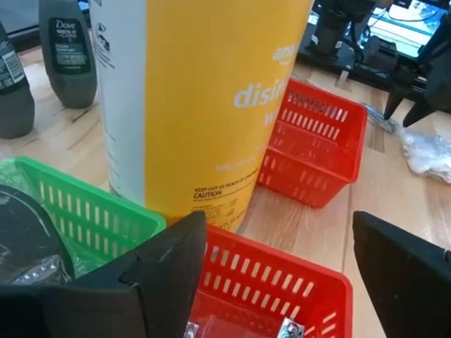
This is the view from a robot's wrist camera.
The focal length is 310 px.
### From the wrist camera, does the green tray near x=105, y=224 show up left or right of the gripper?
left

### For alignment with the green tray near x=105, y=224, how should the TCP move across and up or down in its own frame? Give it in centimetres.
11.1 cm left; 4.7 cm down

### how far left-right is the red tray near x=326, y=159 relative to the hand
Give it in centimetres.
7.3 cm right

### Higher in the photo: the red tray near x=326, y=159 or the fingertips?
the red tray near x=326, y=159

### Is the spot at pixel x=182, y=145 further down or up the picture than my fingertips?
up

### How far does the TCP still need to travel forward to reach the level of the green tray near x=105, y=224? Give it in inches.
roughly 3.2 in

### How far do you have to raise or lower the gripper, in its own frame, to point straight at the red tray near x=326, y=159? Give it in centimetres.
5.6 cm down

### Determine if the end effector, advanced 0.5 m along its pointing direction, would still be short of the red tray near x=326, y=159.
no

